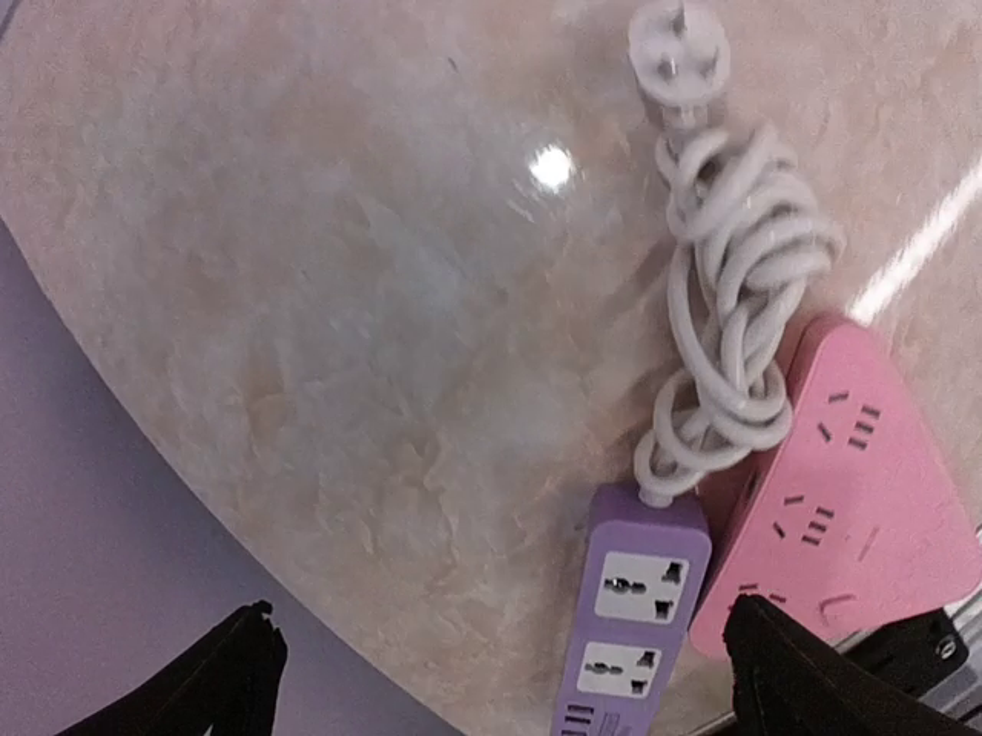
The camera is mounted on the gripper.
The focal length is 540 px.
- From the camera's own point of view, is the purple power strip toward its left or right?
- right
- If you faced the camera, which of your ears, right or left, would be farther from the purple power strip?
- right
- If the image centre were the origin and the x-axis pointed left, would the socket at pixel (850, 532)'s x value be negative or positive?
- negative
